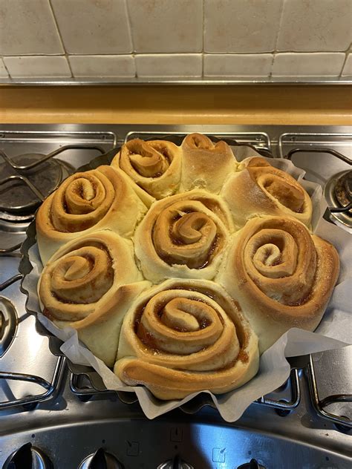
Judging by the image, how wide do you think the rose-shaped bread cake at (186, 341) is?
Options: 0.188 metres | 0.104 metres
Answer: 0.104 metres
What is the longest dimension of the white wall tile at (308, 64)?
Options: 0.028 metres | 0.094 metres | 0.051 metres | 0.015 metres
Answer: 0.094 metres
The rose-shaped bread cake at (186, 341) — depth?
Options: 0.520 metres | 0.759 metres | 1.109 metres | 0.356 metres
Answer: 0.520 metres
How far do you reckon the rose-shaped bread cake at (186, 341) is from the white wall tile at (308, 64)?
Options: 0.459 metres | 0.233 metres | 0.118 metres | 0.903 metres
Answer: 0.459 metres
From where this photo was taken, how far away is the white wall tile at (308, 64)?
Options: 2.975 metres | 0.797 metres | 1.540 metres | 0.413 metres
Answer: 0.797 metres
